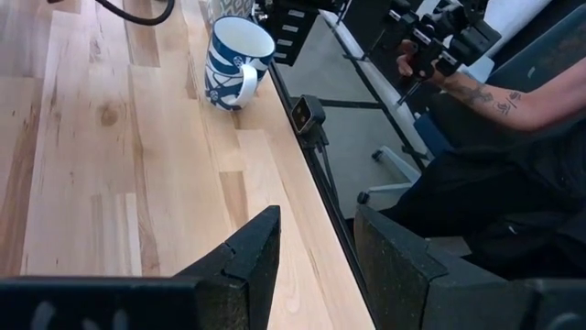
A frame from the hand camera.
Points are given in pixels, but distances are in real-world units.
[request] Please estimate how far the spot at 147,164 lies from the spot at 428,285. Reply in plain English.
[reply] Straight line: 1.1 feet.
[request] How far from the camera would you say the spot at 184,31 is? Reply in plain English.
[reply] 1.7 feet or so.
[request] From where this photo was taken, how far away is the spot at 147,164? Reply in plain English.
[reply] Somewhere near 1.1 feet.
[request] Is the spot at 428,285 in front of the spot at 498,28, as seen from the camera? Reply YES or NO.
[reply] YES
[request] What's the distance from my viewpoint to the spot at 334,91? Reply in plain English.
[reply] The depth is 6.7 feet.
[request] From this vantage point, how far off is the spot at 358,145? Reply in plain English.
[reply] Its depth is about 5.9 feet.
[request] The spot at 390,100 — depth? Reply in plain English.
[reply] Depth: 7.4 feet.
